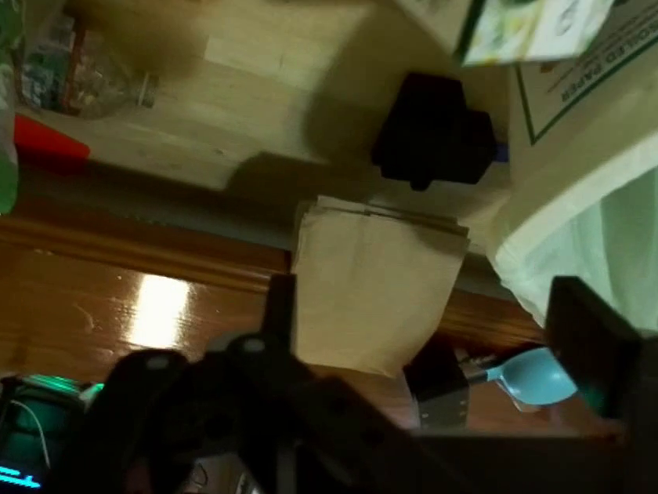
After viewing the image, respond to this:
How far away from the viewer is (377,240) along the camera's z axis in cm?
43.0

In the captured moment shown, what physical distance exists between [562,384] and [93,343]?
42.9 centimetres

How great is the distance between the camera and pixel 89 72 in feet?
1.319

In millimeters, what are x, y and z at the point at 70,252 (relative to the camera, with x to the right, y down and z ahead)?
(-198, 4, 434)

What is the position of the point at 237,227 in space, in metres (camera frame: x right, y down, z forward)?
(-0.095, -0.021, 0.596)

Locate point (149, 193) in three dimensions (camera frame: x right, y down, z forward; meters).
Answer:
(-0.182, -0.054, 0.575)

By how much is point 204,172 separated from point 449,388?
0.978 feet

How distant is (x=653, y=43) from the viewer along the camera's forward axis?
24.7 cm

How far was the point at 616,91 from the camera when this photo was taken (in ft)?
0.827

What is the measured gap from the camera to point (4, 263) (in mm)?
448

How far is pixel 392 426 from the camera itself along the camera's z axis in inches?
3.52

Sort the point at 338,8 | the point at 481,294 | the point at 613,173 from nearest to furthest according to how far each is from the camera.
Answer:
the point at 613,173 < the point at 338,8 < the point at 481,294

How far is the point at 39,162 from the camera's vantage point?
0.530 m

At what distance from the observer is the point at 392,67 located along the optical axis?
17.73 inches

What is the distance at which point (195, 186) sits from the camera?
0.566m

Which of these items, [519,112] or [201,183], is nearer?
[519,112]

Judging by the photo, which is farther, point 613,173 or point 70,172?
point 70,172

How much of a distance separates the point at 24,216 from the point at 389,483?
1.389 feet

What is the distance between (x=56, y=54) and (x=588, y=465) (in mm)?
410

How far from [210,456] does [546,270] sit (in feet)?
0.797

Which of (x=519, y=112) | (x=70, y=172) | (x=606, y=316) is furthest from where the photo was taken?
(x=70, y=172)

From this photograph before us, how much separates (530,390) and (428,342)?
0.324 ft

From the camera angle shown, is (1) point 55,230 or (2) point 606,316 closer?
(2) point 606,316
